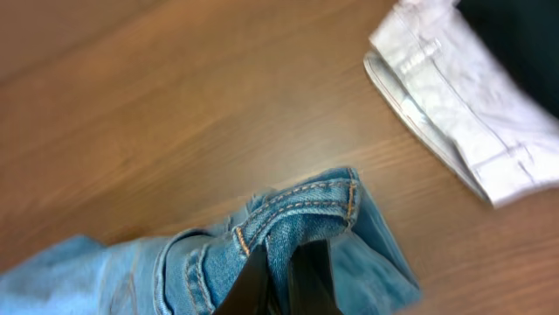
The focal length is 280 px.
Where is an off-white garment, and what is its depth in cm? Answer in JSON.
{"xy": [451, 92], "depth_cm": 30.9}
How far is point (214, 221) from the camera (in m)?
0.388
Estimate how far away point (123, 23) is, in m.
0.499
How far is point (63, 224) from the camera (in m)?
0.441
